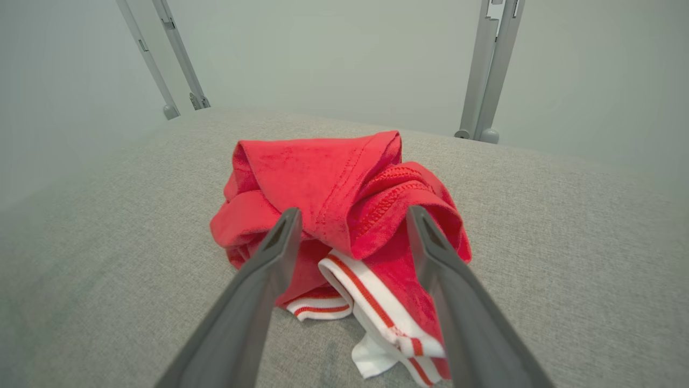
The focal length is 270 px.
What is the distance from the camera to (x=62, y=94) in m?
0.70

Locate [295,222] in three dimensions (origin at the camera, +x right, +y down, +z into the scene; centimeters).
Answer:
(-1.8, 1.1, 10.0)

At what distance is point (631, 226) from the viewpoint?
215 millimetres

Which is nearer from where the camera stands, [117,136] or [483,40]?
[483,40]

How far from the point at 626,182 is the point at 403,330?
0.31 metres

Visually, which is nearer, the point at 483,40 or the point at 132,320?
the point at 132,320

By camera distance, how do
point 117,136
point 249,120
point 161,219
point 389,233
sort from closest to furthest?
point 389,233 < point 161,219 < point 249,120 < point 117,136

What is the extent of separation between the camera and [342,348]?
0.17 metres

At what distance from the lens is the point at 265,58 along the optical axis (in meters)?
0.79

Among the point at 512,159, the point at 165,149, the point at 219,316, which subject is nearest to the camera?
the point at 219,316

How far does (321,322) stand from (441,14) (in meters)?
0.59

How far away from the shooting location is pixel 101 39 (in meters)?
0.73

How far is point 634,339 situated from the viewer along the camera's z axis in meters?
0.15

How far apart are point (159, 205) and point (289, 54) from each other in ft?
1.98

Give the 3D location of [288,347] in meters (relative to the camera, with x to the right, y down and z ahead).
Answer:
(-0.036, 0.099, 0.170)

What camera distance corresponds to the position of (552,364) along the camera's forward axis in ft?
0.48

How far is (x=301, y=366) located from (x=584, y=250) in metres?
0.22

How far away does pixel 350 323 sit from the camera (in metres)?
0.18

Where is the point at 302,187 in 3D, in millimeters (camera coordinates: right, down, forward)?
(-23, -4, 147)

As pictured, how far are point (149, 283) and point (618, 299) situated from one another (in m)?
0.35

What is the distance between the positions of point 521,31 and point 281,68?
0.60 metres

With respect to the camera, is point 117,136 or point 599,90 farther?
point 117,136

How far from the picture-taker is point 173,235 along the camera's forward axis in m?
0.26
